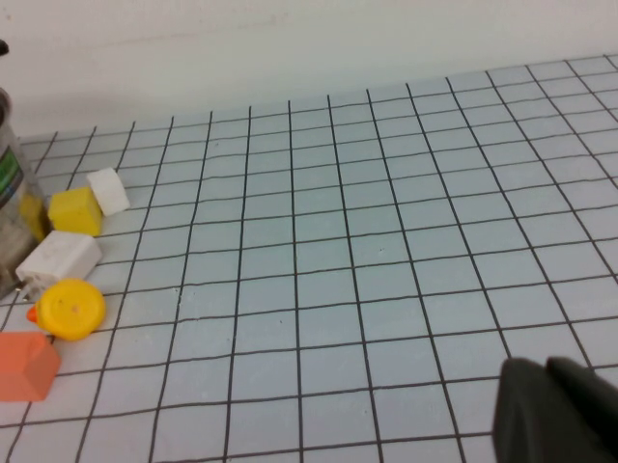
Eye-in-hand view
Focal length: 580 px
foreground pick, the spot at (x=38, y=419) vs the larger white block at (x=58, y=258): spot at (x=38, y=419)
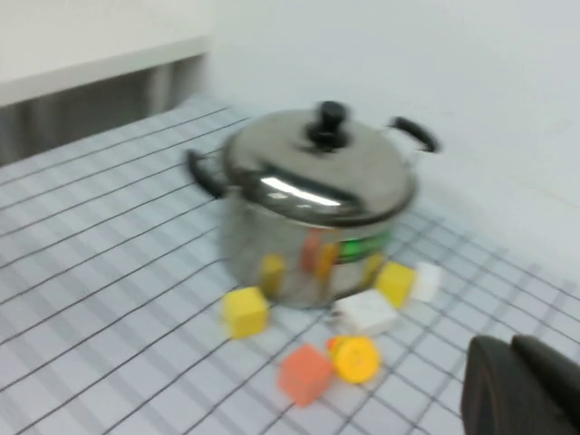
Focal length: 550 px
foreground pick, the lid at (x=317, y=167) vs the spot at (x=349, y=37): lid at (x=317, y=167)
